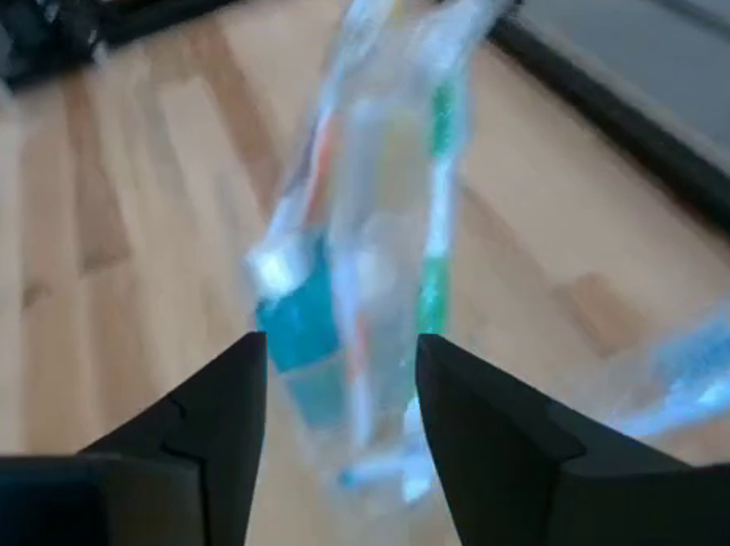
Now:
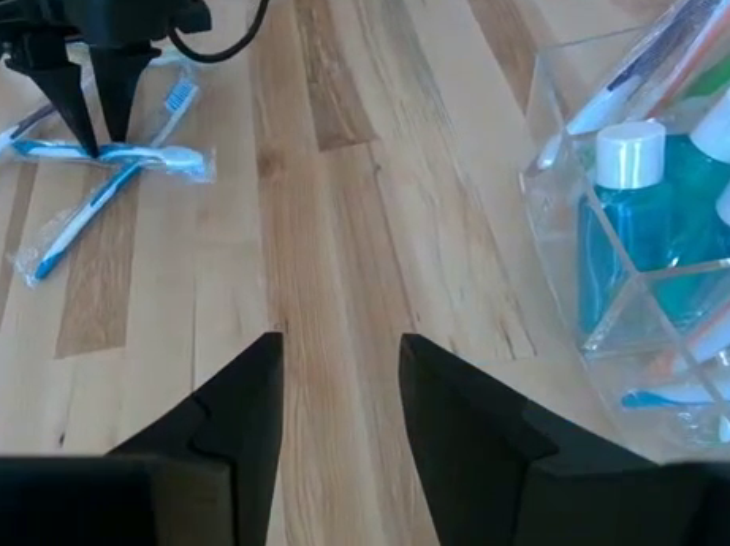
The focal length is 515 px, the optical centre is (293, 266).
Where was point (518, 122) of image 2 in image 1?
[258, 221]
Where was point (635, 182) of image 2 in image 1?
[284, 292]
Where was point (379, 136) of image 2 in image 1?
[135, 249]
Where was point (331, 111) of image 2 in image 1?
[94, 231]
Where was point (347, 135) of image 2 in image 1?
[107, 254]
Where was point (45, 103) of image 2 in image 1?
out of view
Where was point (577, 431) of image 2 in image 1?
on the gripper
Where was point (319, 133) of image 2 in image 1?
[81, 258]
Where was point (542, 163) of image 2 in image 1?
hidden
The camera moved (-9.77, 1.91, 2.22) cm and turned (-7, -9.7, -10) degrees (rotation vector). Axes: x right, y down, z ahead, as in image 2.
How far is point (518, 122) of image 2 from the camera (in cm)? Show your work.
Match in image 1: (258, 221)
Lens distortion: small
Corrected for the turn = (258, 221) rotated by (7, 9.7, 10) degrees = (359, 159)
Shift in x = 359 − 518 = -159 px
Pixels from centre = 359 − 293 = 66 px
Depth = (focal length × move right − pixels from centre × move ahead) ÷ shift = (515 × (-9.77) − 66 × 2.22) ÷ (-159) = (-5031.55 − 146.52) ÷ (-159) = -5178.07 ÷ (-159) = 32.6 cm
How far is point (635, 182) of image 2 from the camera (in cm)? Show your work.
Match in image 1: (284, 292)
Lens distortion: small
Corrected for the turn = (284, 292) rotated by (7, 9.7, 10) degrees = (373, 235)
Shift in x = 373 − 635 = -262 px
Pixels from centre = 373 − 293 = 80 px
Depth = (focal length × move right − pixels from centre × move ahead) ÷ shift = (515 × (-9.77) − 80 × 2.22) ÷ (-262) = (-5031.55 − 177.6) ÷ (-262) = -5209.15 ÷ (-262) = 19.9 cm
